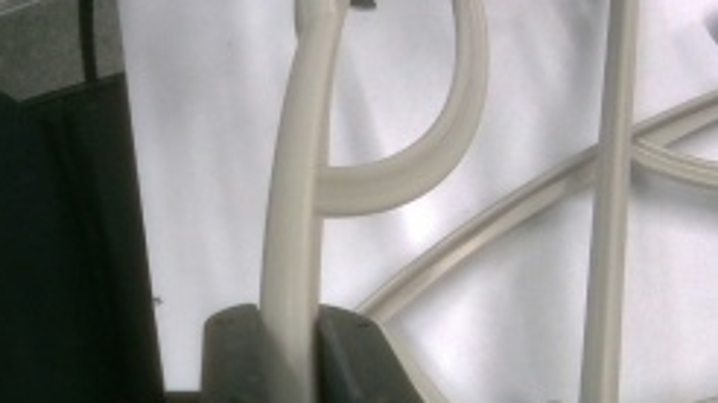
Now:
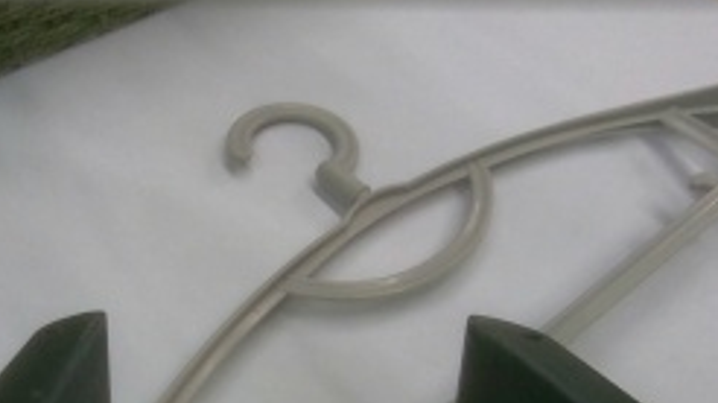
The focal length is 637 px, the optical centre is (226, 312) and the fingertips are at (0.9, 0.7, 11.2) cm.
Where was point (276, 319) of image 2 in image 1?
[602, 191]
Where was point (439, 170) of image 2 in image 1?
out of view
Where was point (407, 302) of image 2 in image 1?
out of view
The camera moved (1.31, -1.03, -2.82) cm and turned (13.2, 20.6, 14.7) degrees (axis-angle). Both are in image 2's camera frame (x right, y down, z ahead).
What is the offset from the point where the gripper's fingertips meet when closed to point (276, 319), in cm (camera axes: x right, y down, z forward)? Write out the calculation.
Same point in image 1: (602, 191)
Lens distortion: small, but the parallax is too slight for a reliable depth
Depth by eye ~ 26.8 cm
Right of the camera = (x - centre x) * depth / focal length = (276 - 226) * 26.8 / 637 = 2.1 cm
Down from the camera = (y - centre y) * depth / focal length = (319 - 312) * 26.8 / 637 = 0.3 cm
Offset = (right, down, depth) - fingertips = (2.1, 0.3, 26.8) - (0.9, 0.7, 11.2) = (1.2, -0.4, 15.6) cm
Between the fingers? no
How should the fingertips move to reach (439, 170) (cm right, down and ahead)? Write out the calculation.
Same point in image 1: out of view, so can't triangulate
Depth by eye ~ 30.1 cm
Right of the camera = (x - centre x) * depth / focal length = (439 - 226) * 30.1 / 637 = 10.1 cm
Down from the camera = (y - centre y) * depth / focal length = (170 - 312) * 30.1 / 637 = -6.7 cm
Offset = (right, down, depth) - fingertips = (10.1, -6.7, 30.1) - (0.9, 0.7, 11.2) = (9.2, -7.4, 18.9) cm
Between the fingers? no
